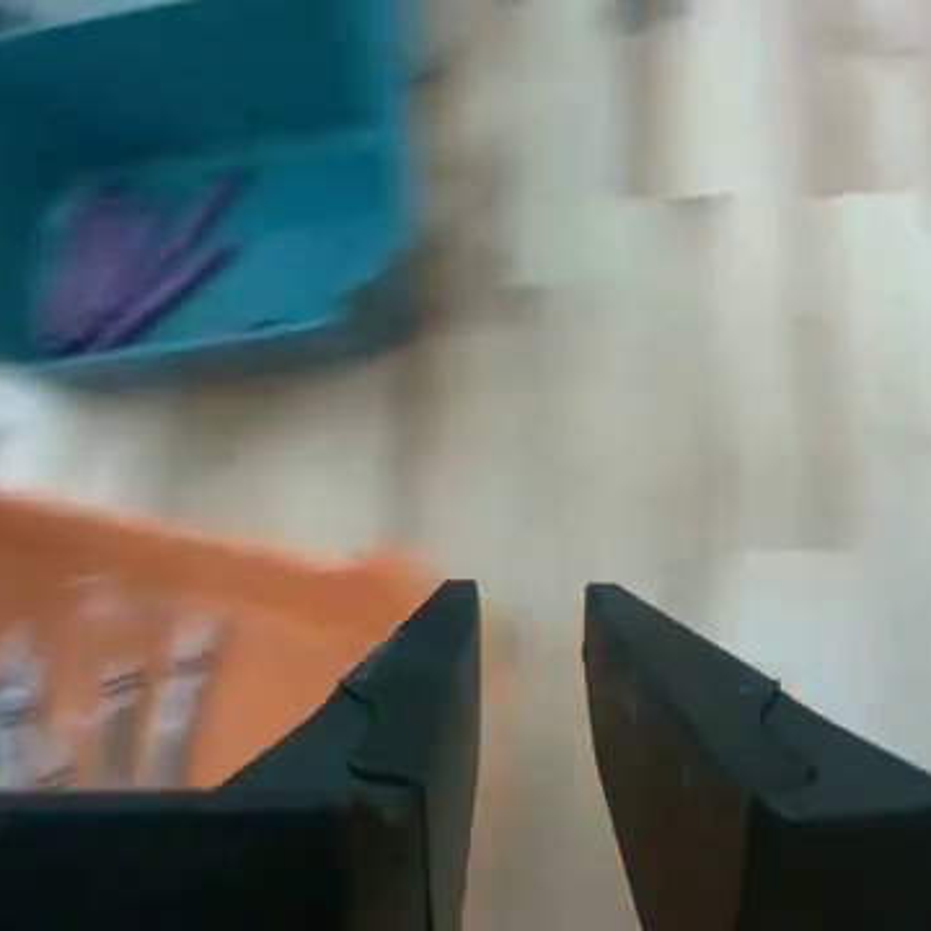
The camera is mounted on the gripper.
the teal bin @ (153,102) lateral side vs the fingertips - left
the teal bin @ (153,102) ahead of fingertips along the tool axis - 30.7 centimetres
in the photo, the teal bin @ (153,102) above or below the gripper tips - above
